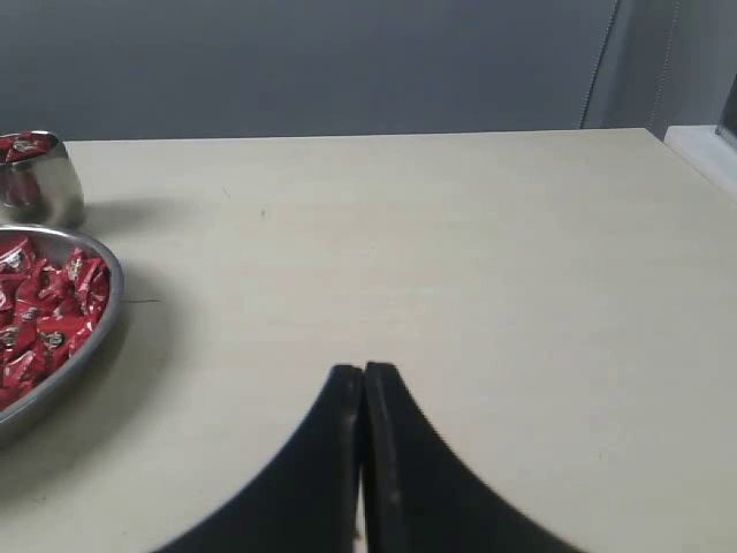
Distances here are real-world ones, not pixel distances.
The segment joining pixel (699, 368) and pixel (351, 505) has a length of 15 in.
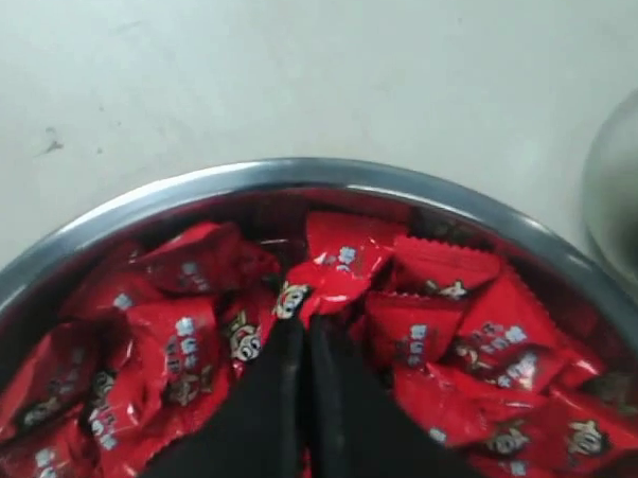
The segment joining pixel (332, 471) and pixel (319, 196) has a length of 3 in.
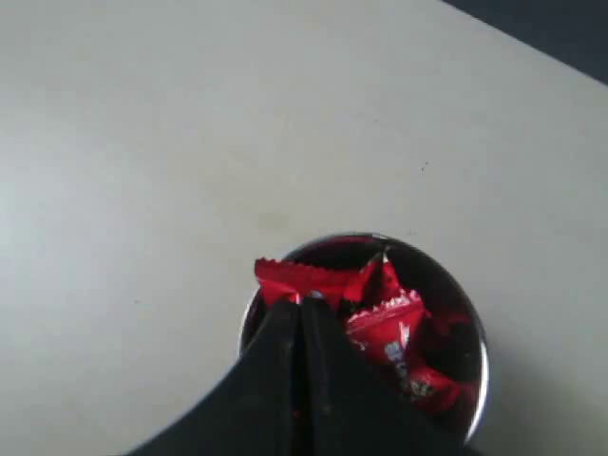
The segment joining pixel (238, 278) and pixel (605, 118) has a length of 8 in.
